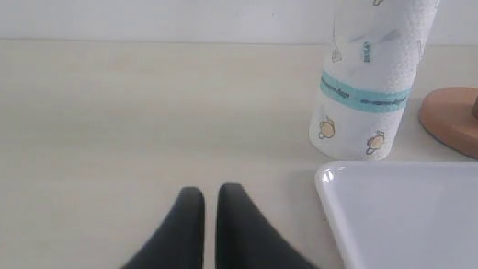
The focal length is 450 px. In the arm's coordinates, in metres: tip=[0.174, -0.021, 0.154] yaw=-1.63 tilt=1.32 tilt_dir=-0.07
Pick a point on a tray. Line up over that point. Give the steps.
Tray: pixel (415, 239)
Where the gripper would land: below the picture
Offset right in the picture ≈ 0.166 m
Offset up in the picture ≈ 0.155 m
Picture right, in the arm's axes = (cos(yaw), sin(yaw)) = (cos(-1.63), sin(-1.63)) = (-0.059, -0.998)
Picture up, in the arm's axes = (-sin(yaw), cos(yaw)) = (0.998, -0.059)
Move = offset right × picture right + offset up × picture up = 0.166 × (-0.059, -0.998) + 0.155 × (0.998, -0.059) = (0.145, -0.175) m
New position = tip + move = (0.174, -0.021) + (0.145, -0.175) = (0.319, -0.196) m
Distance to move = √(0.145² + (-0.175)²) = 0.227 m
Lined up before the move (within 0.02 m)? 0.227 ≥ 0.02, so no
